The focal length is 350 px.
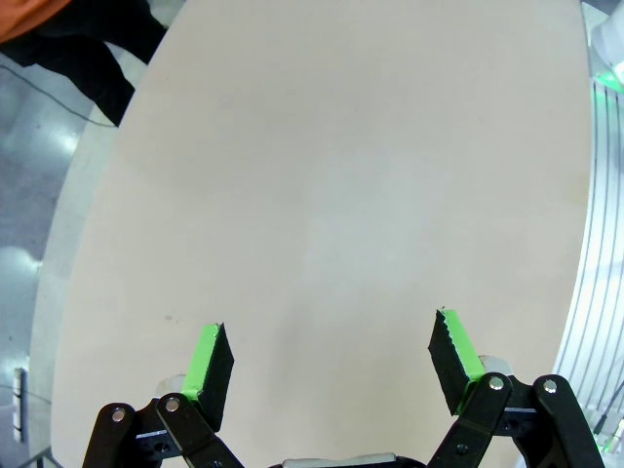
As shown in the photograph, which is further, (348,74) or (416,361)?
(348,74)

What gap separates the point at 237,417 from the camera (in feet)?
1.155

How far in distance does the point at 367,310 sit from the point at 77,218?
1677 millimetres

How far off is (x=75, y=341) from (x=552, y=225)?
61.4 centimetres

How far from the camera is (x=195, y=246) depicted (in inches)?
15.17

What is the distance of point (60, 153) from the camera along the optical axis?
1568mm

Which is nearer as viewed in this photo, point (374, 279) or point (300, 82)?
point (374, 279)

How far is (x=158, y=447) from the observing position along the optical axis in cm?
8.6

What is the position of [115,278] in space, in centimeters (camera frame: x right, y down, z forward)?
(-24.6, 4.9, 39.6)

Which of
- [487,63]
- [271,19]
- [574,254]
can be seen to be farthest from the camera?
[271,19]

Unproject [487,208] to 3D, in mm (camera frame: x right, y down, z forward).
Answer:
(188, -33, 346)

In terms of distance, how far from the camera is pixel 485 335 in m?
0.329

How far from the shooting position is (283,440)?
1.122 feet

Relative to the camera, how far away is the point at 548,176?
0.340 m

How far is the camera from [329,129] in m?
0.382

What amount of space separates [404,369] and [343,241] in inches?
5.76

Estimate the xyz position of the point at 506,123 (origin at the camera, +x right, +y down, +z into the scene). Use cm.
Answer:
(22.7, -13.5, 35.5)

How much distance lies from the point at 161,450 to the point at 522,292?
36.2cm

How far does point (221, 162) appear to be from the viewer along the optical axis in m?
0.395

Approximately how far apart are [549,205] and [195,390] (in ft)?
1.297

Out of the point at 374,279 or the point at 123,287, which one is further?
the point at 123,287

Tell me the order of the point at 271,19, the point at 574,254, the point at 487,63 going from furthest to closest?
1. the point at 271,19
2. the point at 487,63
3. the point at 574,254

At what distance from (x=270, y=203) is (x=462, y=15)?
363 mm
